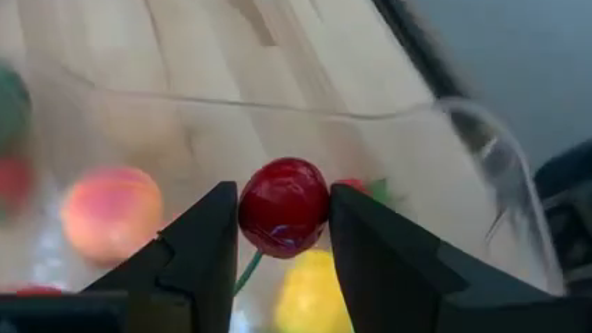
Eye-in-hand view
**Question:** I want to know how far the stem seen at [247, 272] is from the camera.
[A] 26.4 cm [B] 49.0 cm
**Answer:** [A]

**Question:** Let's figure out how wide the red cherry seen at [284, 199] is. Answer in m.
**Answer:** 0.023 m

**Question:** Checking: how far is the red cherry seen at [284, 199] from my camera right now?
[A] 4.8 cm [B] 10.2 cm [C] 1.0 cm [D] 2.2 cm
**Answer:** [B]

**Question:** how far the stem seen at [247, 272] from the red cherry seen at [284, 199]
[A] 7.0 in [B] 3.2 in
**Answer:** [A]

